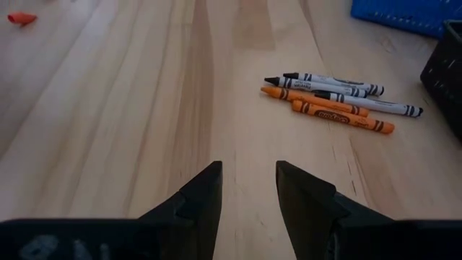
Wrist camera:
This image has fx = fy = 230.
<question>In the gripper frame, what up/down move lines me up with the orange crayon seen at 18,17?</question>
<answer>8.5 cm up</answer>
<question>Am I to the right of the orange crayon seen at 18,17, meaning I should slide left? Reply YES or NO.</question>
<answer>YES</answer>
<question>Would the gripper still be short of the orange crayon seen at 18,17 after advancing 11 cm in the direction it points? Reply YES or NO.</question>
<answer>YES</answer>
